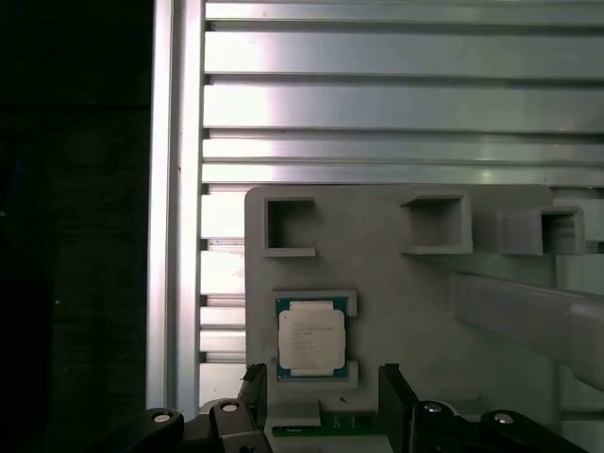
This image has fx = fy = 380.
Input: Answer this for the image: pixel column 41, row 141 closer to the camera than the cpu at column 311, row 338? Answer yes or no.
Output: no
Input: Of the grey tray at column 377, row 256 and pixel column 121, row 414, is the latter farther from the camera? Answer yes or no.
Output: yes
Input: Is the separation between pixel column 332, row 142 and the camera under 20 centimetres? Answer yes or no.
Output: no
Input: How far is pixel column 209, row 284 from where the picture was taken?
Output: Roughly 26.7 centimetres from the viewpoint.
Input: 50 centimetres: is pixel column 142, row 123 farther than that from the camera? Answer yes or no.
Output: yes
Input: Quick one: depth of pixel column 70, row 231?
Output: Close to 109.7 centimetres.
